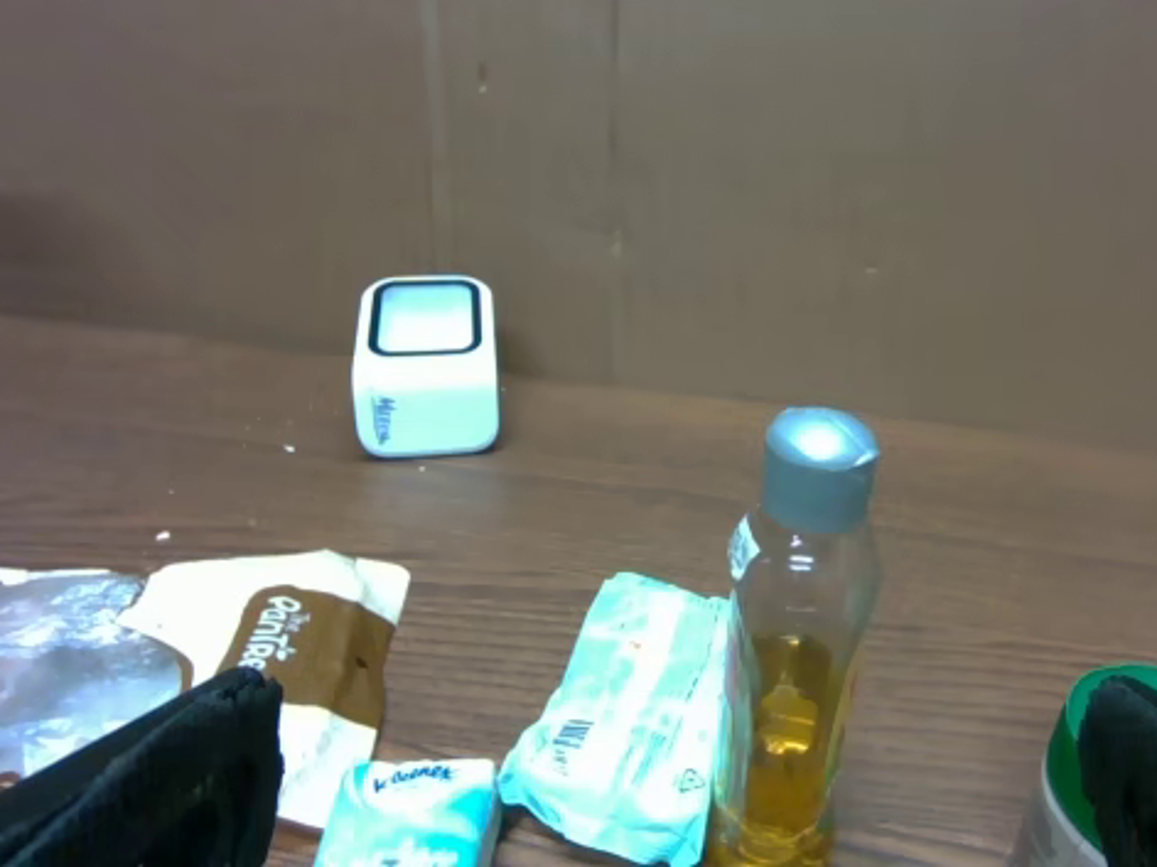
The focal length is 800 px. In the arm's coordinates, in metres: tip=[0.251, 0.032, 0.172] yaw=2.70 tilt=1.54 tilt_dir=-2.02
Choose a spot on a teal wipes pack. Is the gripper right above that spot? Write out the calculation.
Teal wipes pack: at (634, 718)
Spot straight below the gripper: below the picture
Gap right in the picture ≈ -0.016 m
Gap up in the picture ≈ 0.148 m
Picture right, in the arm's axes = (cos(yaw), sin(yaw)) = (cos(2.70), sin(2.70)) = (-0.904, 0.427)
Picture up, in the arm's axes = (-sin(yaw), cos(yaw)) = (-0.427, -0.904)
Move = gap right × picture right + gap up × picture up = -0.016 × (-0.904, 0.427) + 0.148 × (-0.427, -0.904) = (-0.049, -0.141) m
Goal = tip + move = (0.251, 0.032) + (-0.049, -0.141) = (0.202, -0.109) m
Length of the move = √((-0.049)² + (-0.141)²) = 0.149 m
Lined up (within 0.02 m)? 0.149 ≥ 0.02, so no
